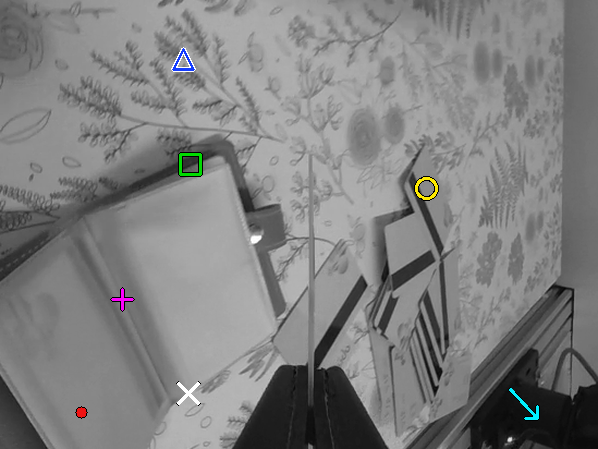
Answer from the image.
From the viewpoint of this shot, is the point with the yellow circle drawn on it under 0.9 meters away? Yes.
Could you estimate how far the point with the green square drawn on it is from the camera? 0.215 meters.
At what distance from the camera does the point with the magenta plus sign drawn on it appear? 0.195 meters.
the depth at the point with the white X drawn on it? 0.220 meters.
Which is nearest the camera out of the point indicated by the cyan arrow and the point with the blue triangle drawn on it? The point with the blue triangle drawn on it.
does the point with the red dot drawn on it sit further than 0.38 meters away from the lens No.
